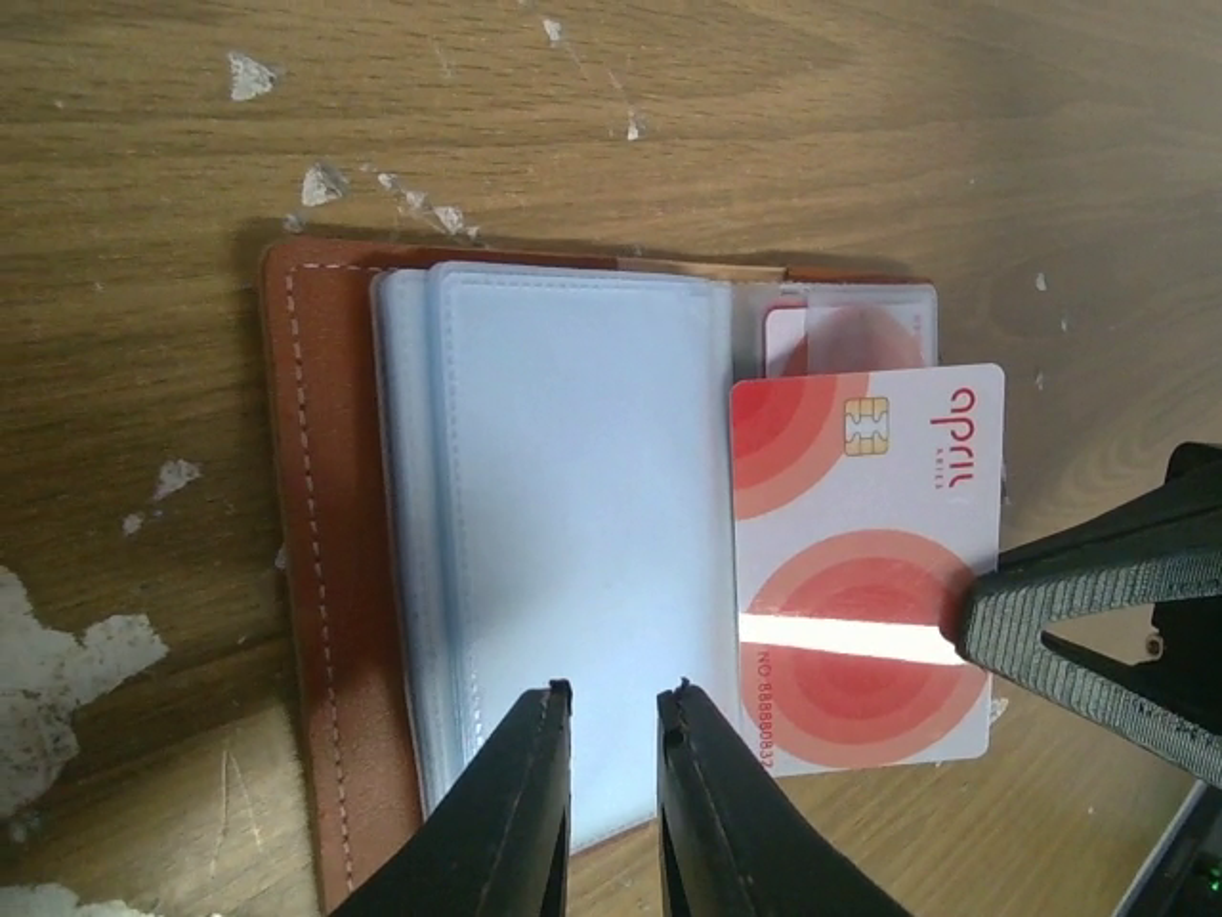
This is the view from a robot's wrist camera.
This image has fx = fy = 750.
The card near column 867, row 472 is roughly 53 mm across.
End to end, the card near column 867, row 472 spans about 83 mm.
